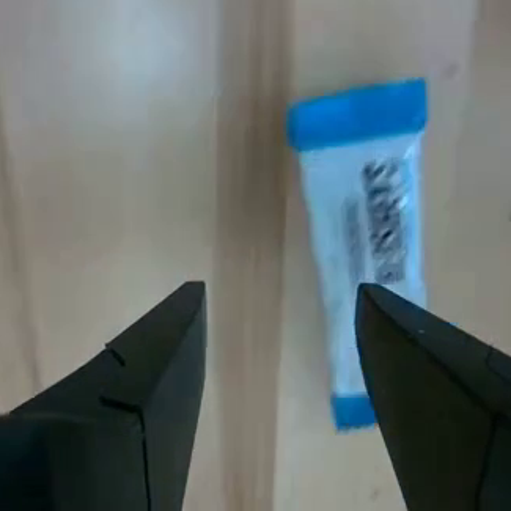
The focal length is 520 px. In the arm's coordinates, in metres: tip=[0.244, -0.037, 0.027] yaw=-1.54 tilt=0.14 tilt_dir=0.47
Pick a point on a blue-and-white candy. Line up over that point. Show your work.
Blue-and-white candy: pixel (365, 244)
Going straight down, the gripper lands at: (291, 265)
Error right in the picture ≈ 0.017 m
Error up in the picture ≈ 0.009 m
Picture right, in the arm's axes = (cos(yaw), sin(yaw)) = (cos(-1.54), sin(-1.54)) = (0.031, -1.000)
Picture up, in the arm's axes = (-sin(yaw), cos(yaw)) = (1.000, 0.031)
Move = error right × picture right + error up × picture up = 0.017 × (0.031, -1.000) + 0.009 × (1.000, 0.031) = (0.010, -0.017) m
Target = tip + move = (0.244, -0.037) + (0.010, -0.017) = (0.254, -0.054) m
Distance to move = √(0.010² + (-0.017)²) = 0.01972 m
Lined up to begin with (within 0.02 m)? 0.01972 < 0.02, so yes
